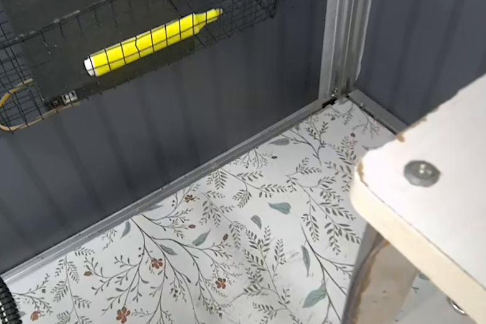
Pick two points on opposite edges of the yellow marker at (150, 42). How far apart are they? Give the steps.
Physical size ≈ 12.2 cm
Edge pixels: (86, 69), (221, 13)
Apparent size = √((221 − 86)² + (69 − 13)²) = 146 px
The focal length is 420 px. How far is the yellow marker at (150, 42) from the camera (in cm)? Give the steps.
Distance = focal length × physical size / apparent size = 420 × 12.2 / 146 = 35.1 cm
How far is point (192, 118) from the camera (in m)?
0.630
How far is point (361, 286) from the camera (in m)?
0.200
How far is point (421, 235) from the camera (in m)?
0.139
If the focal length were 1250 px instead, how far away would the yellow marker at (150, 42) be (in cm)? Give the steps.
Distance = focal length × physical size / apparent size = 1250 × 12.2 / 146 = 104.5 cm
